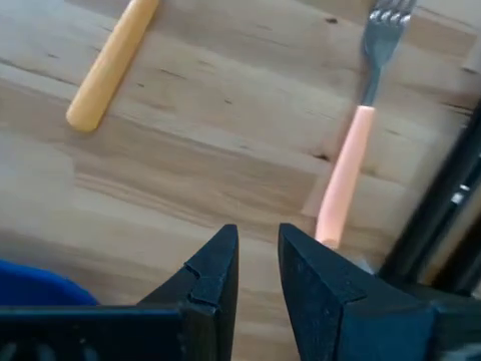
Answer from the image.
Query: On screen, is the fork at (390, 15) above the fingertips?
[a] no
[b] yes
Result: b
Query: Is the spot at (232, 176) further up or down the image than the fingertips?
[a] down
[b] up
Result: b
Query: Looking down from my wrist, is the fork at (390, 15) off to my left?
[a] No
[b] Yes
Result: a
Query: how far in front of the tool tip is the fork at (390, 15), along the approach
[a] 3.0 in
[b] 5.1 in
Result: b
